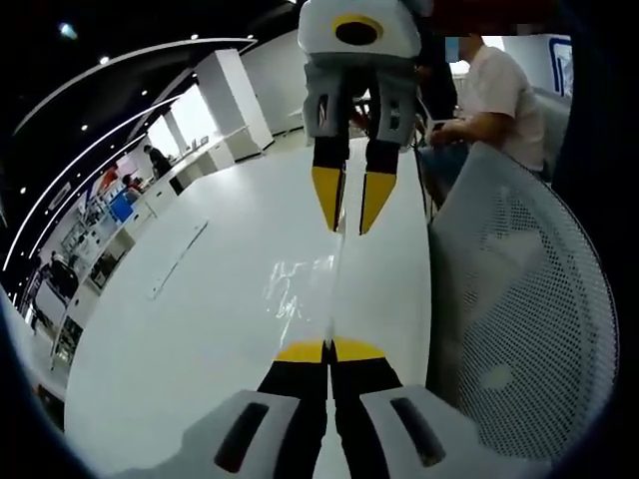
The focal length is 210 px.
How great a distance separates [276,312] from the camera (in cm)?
28.6

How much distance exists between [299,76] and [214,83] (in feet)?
6.106

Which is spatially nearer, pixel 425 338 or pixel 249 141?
pixel 425 338

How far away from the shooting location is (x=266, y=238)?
16.70 inches

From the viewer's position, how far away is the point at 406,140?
13.2 centimetres

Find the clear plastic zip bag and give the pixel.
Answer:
(300, 286)

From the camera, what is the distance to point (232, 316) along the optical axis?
0.984ft

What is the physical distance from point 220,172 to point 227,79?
3633mm

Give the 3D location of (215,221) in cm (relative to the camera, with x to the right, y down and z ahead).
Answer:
(-32.6, -5.5, 56.8)

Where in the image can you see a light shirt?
(491, 90)

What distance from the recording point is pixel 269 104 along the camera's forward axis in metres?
4.226

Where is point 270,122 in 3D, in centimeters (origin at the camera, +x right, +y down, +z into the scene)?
(-135.8, -290.6, 455.0)

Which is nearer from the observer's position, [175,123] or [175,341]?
[175,341]

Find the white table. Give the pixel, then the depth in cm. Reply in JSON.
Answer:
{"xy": [180, 329], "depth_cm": 30.2}

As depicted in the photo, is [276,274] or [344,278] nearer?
[344,278]

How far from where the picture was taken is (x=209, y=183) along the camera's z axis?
93.5cm

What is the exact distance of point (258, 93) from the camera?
4.052 m

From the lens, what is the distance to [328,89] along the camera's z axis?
128 millimetres

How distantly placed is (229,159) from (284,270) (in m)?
3.454

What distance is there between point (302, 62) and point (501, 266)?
16.764 ft
